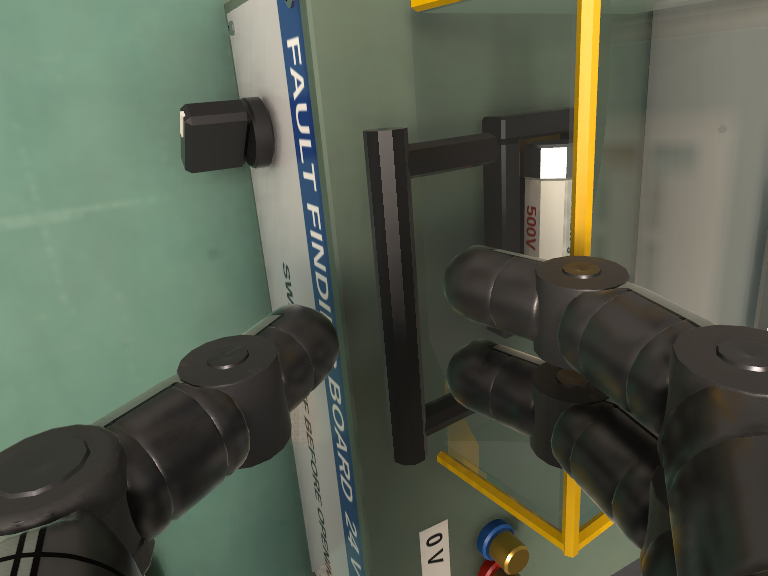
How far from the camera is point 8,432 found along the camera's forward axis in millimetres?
233

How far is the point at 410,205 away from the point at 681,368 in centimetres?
7.3

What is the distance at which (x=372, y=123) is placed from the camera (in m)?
0.178

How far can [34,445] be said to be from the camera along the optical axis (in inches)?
3.26

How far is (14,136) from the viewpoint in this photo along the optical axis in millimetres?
209

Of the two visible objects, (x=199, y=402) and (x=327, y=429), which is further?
(x=327, y=429)

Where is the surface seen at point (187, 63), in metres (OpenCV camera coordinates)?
(-0.079, -0.091, 0.230)

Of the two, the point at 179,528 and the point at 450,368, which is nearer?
the point at 450,368

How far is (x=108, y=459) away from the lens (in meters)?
0.080

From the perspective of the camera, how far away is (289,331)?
0.379ft

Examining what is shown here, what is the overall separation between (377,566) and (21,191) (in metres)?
0.199

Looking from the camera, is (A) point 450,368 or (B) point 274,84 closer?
(A) point 450,368

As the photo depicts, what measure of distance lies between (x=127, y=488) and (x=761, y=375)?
0.085 metres

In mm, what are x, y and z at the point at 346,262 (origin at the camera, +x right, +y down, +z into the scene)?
(-12, -8, 186)

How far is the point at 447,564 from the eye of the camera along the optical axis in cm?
24.6

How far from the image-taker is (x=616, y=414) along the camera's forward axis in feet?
0.329

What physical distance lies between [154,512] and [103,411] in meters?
0.189

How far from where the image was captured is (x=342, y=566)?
26.0 centimetres

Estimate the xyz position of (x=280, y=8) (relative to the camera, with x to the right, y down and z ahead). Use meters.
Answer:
(-0.032, -0.087, 0.177)

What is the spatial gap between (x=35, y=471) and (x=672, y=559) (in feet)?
0.283

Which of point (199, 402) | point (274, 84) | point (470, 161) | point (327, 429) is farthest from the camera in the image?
point (327, 429)

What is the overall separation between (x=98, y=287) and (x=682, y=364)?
0.226 metres

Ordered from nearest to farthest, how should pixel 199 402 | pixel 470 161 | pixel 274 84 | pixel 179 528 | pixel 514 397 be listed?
1. pixel 199 402
2. pixel 514 397
3. pixel 470 161
4. pixel 274 84
5. pixel 179 528
